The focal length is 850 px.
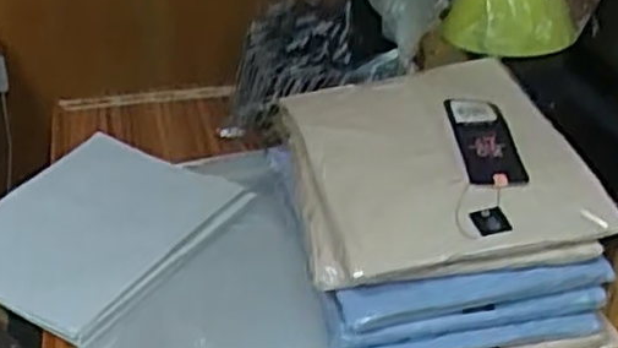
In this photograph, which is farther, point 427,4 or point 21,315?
point 427,4

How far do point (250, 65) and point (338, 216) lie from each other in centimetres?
40.6

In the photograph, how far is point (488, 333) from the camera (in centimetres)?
66.6

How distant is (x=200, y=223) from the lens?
2.787 ft

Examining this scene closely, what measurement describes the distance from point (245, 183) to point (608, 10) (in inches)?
15.98

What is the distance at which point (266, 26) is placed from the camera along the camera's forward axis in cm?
99.4

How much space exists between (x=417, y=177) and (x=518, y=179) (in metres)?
0.078

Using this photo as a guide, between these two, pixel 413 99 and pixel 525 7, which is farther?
pixel 525 7

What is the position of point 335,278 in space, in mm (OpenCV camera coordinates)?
(20, 78, 638)

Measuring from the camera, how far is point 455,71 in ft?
2.704

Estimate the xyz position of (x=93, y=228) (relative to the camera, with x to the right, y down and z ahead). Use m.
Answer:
(-0.211, 0.053, 0.819)

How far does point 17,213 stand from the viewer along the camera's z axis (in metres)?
0.851

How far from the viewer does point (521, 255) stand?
2.133 feet

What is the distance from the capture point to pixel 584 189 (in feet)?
2.187

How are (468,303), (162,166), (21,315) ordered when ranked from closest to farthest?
(468,303), (21,315), (162,166)

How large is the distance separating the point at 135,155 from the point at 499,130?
1.372 feet

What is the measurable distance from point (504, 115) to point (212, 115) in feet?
1.472

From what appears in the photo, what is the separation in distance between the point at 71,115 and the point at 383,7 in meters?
0.469

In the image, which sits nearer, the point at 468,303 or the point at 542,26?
the point at 468,303

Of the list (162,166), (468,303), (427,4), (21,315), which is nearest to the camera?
(468,303)

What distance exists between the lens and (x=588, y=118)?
922mm

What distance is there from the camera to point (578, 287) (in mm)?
672

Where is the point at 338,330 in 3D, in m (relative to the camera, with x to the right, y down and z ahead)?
(0.022, 0.116, 0.634)
